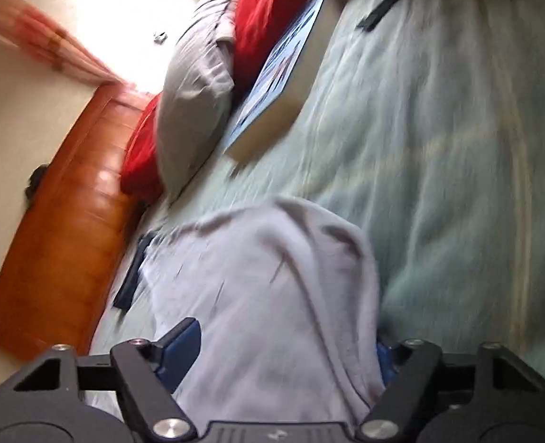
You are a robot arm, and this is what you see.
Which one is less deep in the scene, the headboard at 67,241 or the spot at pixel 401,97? Should be the spot at pixel 401,97.
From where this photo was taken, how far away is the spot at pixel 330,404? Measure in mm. The depth is 122 mm.
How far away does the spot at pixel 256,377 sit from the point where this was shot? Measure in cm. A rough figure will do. The camera is 18 cm from the spot at pixel 256,377.
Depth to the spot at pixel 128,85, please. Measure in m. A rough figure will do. The spot at pixel 128,85 sits about 1.74 m away.
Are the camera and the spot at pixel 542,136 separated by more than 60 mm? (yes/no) Yes.
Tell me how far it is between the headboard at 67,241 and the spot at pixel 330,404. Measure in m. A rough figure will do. Just about 1.62 m.
